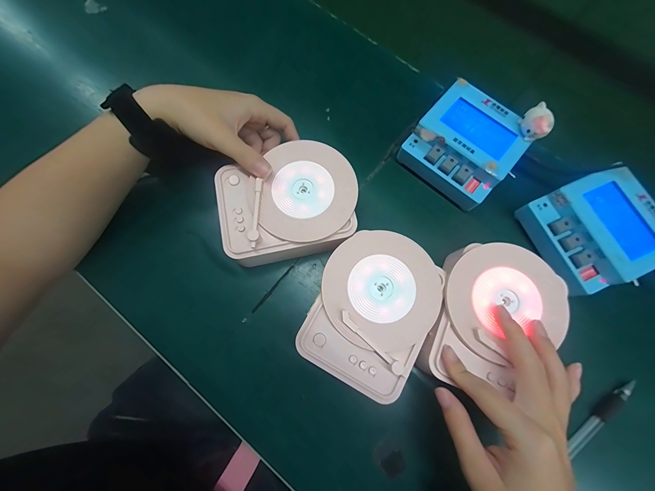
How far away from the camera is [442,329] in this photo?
0.24m

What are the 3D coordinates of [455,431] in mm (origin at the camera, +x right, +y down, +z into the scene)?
(95, 138, 207)

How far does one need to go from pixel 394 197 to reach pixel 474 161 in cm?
9.6

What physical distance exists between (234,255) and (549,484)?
272 millimetres

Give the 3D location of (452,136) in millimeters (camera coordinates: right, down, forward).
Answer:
(126, -111, 282)

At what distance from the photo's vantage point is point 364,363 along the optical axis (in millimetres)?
230

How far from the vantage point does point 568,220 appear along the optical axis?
27.2 centimetres

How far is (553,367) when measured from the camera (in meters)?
0.21

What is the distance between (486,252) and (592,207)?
0.12m

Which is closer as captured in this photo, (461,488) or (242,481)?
(461,488)

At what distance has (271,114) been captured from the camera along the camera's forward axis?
11.05 inches

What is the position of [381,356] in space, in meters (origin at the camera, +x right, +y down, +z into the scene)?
(0.044, 0.090, 0.226)

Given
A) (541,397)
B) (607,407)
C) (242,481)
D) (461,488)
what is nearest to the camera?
(541,397)

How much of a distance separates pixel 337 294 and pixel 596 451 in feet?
1.10

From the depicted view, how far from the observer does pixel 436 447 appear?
253 millimetres

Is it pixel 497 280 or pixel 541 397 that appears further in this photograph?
pixel 497 280

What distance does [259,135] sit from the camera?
1.024 feet

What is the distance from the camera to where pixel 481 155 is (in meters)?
0.28

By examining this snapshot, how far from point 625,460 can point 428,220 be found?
30.9 centimetres

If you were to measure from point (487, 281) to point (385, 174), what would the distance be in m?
0.16

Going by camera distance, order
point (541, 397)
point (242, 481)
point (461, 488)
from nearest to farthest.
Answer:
point (541, 397) < point (461, 488) < point (242, 481)

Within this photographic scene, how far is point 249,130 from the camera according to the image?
0.999 feet

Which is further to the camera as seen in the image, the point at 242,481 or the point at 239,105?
the point at 242,481
